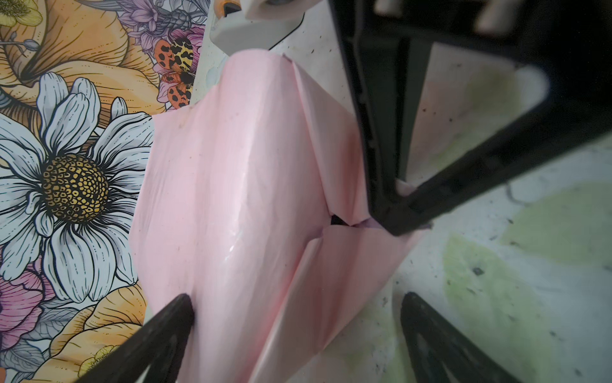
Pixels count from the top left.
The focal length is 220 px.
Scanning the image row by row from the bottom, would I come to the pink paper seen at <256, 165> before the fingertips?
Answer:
no
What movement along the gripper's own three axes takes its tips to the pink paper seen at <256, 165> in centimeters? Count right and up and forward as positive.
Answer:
(-1.5, +5.8, +1.2)
